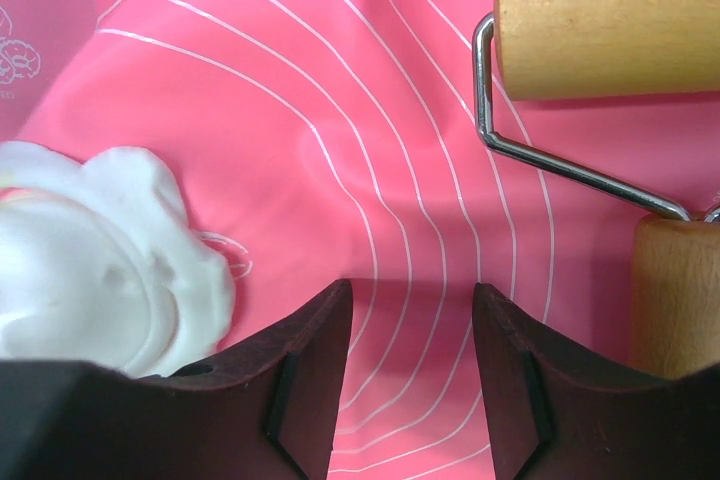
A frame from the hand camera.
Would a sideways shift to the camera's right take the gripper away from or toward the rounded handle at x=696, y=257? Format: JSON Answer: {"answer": "toward"}
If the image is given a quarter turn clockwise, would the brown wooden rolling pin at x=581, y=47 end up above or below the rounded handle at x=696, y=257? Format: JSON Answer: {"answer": "above"}
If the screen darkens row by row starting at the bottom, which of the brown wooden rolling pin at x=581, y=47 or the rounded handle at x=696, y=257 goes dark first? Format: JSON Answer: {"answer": "the rounded handle"}
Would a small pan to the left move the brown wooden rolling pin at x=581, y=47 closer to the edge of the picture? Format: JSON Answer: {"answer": "yes"}
